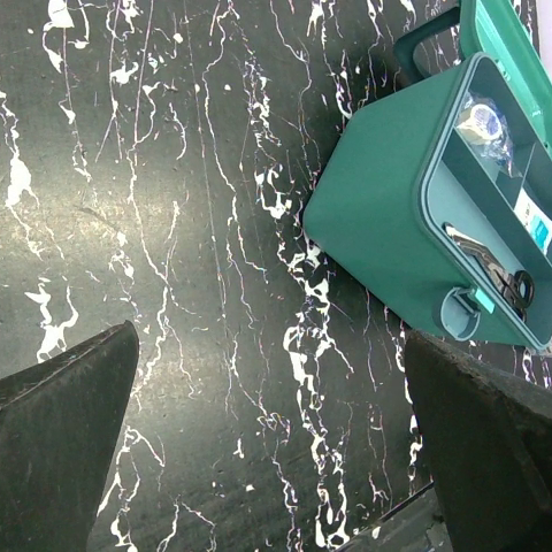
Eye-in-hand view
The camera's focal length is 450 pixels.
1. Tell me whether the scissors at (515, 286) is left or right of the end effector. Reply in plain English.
Relative to the gripper, the scissors at (515, 286) is on the right.
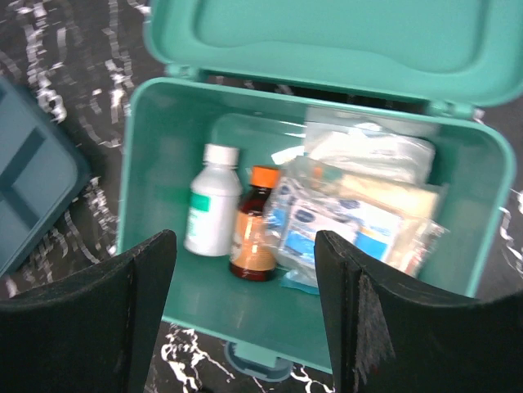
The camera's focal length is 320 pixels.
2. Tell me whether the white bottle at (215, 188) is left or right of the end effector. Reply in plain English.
Relative to the gripper, the white bottle at (215, 188) is on the left.
